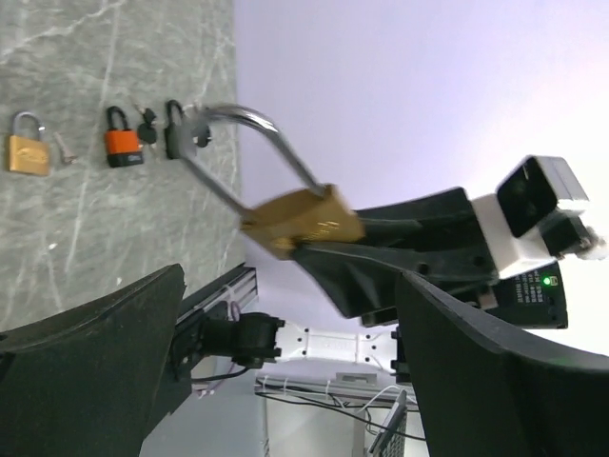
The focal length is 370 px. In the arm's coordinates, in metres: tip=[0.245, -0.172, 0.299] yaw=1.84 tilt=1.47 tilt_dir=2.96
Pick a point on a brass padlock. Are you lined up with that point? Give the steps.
Brass padlock: pixel (314, 213)
Spot straight below the gripper: left of the image
Offset right in the image ~ 0.035 m
Offset up in the image ~ 0.035 m
Image right, in the arm's axes = (cos(yaw), sin(yaw)) = (cos(1.84), sin(1.84)) = (-0.266, 0.964)
Image up, in the arm's axes = (-sin(yaw), cos(yaw)) = (-0.964, -0.266)
Move = offset right * image right + offset up * image up = 0.035 * (-0.266, 0.964) + 0.035 * (-0.964, -0.266) = (-0.043, 0.024) m
Goal = tip + move = (0.245, -0.172) + (-0.043, 0.024) = (0.202, -0.148) m
Length of the move = sqrt((-0.043)**2 + 0.024**2) = 0.049 m
Lined up (within 0.02 m)? 0.049 >= 0.02, so no
